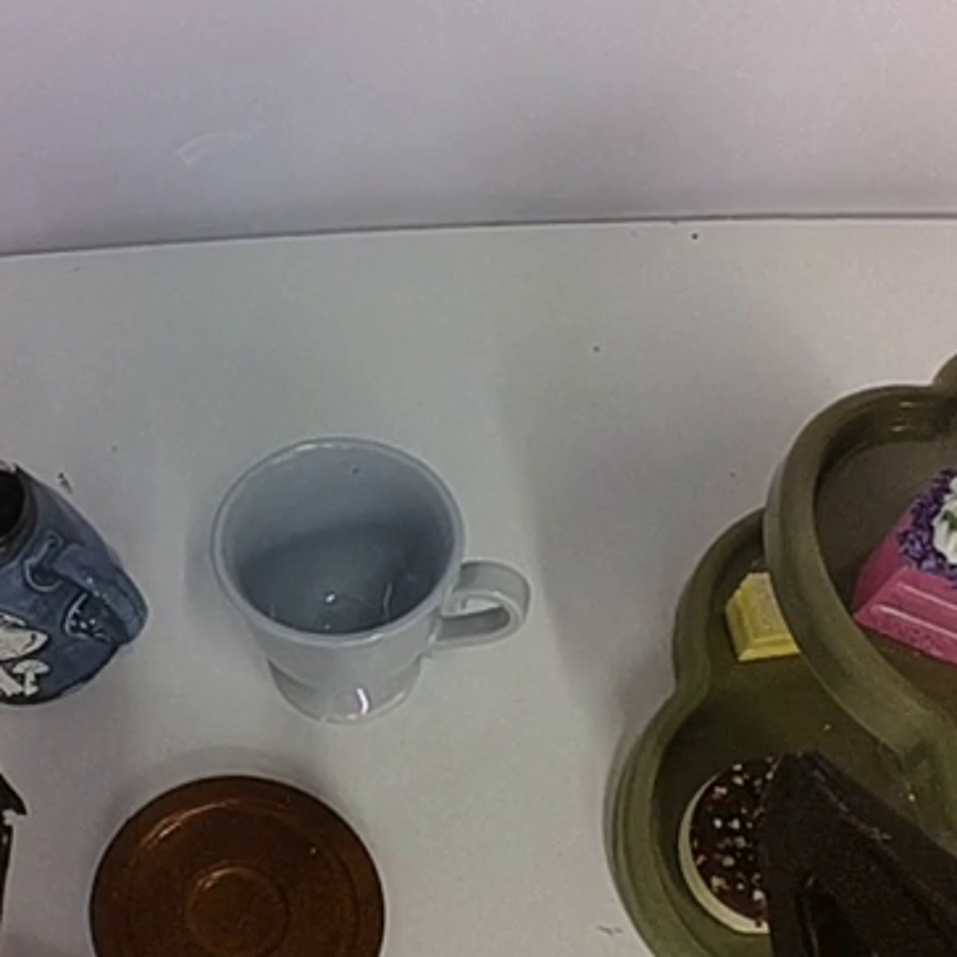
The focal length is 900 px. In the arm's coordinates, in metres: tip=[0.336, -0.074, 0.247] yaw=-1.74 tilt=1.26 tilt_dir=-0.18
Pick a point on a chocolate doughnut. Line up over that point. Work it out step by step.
Chocolate doughnut: pixel (732, 840)
Going straight down, the gripper lands: below the picture
Gap right in the picture ≈ 0.129 m
Gap up in the picture ≈ 0.051 m
Picture right, in the arm's axes = (cos(yaw), sin(yaw)) = (cos(-1.74), sin(-1.74)) = (-0.168, -0.986)
Picture up, in the arm's axes = (-sin(yaw), cos(yaw)) = (0.986, -0.168)
Move = gap right * picture right + gap up * picture up = 0.129 * (-0.168, -0.986) + 0.051 * (0.986, -0.168) = (0.029, -0.136) m
Target = tip + move = (0.336, -0.074) + (0.029, -0.136) = (0.365, -0.210) m
Length of the move = sqrt(0.029^2 + (-0.136)^2) = 0.139 m
Lined up before the move (within 0.02 m)? 0.139 >= 0.02, so no
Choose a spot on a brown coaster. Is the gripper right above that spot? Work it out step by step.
Brown coaster: pixel (237, 903)
Going straight down, the gripper lands: below the picture
Gap right in the picture ≈ -0.050 m
Gap up in the picture ≈ 0.038 m
Picture right, in the arm's axes = (cos(yaw), sin(yaw)) = (cos(-1.74), sin(-1.74)) = (-0.168, -0.986)
Picture up, in the arm's axes = (-sin(yaw), cos(yaw)) = (0.986, -0.168)
Move = gap right * picture right + gap up * picture up = -0.050 * (-0.168, -0.986) + 0.038 * (0.986, -0.168) = (0.046, 0.043) m
Target = tip + move = (0.336, -0.074) + (0.046, 0.043) = (0.382, -0.031) m
Length of the move = sqrt(0.046^2 + 0.043^2) = 0.063 m
Lined up (within 0.02 m)? 0.063 >= 0.02, so no
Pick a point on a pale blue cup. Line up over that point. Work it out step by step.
Pale blue cup: pixel (343, 582)
Going straight down, the gripper lands: below the picture
Gap right in the picture ≈ -0.014 m
Gap up in the picture ≈ 0.167 m
Picture right, in the arm's axes = (cos(yaw), sin(yaw)) = (cos(-1.74), sin(-1.74)) = (-0.168, -0.986)
Picture up, in the arm's axes = (-sin(yaw), cos(yaw)) = (0.986, -0.168)
Move = gap right * picture right + gap up * picture up = -0.014 * (-0.168, -0.986) + 0.167 * (0.986, -0.168) = (0.167, -0.014) m
Target = tip + move = (0.336, -0.074) + (0.167, -0.014) = (0.503, -0.088) m
Length of the move = sqrt(0.167^2 + (-0.014)^2) = 0.168 m
Lined up before the move (within 0.02 m)? 0.168 >= 0.02, so no
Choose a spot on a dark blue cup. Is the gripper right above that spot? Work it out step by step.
Dark blue cup: pixel (14, 582)
Going straight down, the gripper lands: below the picture
Gap right in the picture ≈ -0.139 m
Gap up in the picture ≈ 0.138 m
Picture right, in the arm's axes = (cos(yaw), sin(yaw)) = (cos(-1.74), sin(-1.74)) = (-0.168, -0.986)
Picture up, in the arm's axes = (-sin(yaw), cos(yaw)) = (0.986, -0.168)
Move = gap right * picture right + gap up * picture up = -0.139 * (-0.168, -0.986) + 0.138 * (0.986, -0.168) = (0.159, 0.114) m
Target = tip + move = (0.336, -0.074) + (0.159, 0.114) = (0.495, 0.040) m
Length of the move = sqrt(0.159^2 + 0.114^2) = 0.196 m
Lined up (within 0.02 m)? 0.196 >= 0.02, so no
